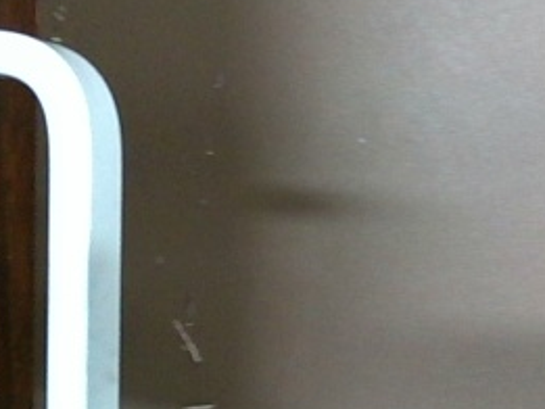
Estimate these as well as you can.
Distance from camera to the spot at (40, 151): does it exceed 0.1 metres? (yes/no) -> yes
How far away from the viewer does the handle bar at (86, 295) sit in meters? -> Around 0.14 metres.
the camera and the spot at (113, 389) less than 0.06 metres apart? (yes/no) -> no
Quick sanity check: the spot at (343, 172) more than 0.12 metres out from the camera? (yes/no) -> yes
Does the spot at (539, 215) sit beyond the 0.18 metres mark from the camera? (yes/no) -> yes
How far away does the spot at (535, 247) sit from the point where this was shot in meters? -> Maybe 0.25 metres.
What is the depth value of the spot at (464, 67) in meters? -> About 0.26 metres.
